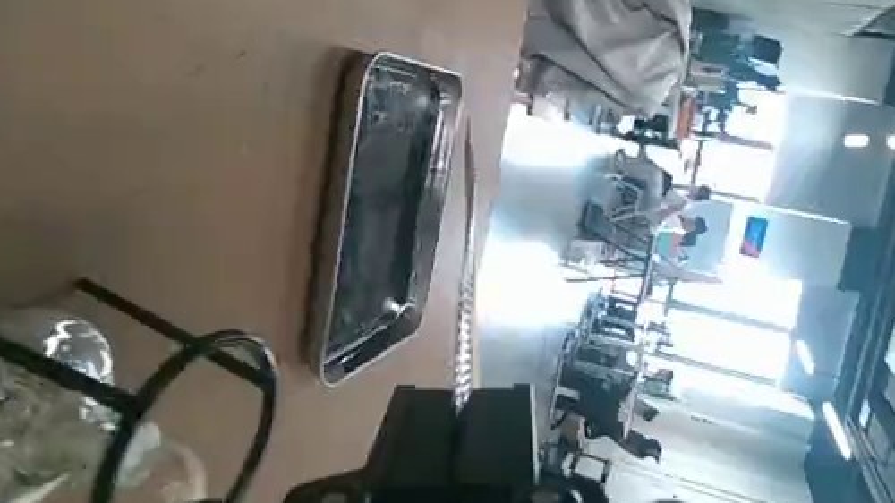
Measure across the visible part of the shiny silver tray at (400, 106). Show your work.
Actual size ≈ 26.7 cm
Opposite edges: (357, 372), (404, 60)
Size in pixels = √((404 − 357)² + (372 − 60)²) = 316 px
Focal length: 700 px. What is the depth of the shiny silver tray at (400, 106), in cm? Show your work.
Depth = focal length × actual size ÷ size in pixels = 700 × 26.7 ÷ 316 = 59.1 cm
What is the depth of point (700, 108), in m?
5.957
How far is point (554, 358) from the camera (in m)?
6.260
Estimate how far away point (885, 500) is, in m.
5.285
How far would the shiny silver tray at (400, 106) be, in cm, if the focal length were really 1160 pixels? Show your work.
Depth = focal length × actual size ÷ size in pixels = 1160 × 26.7 ÷ 316 = 98.0 cm
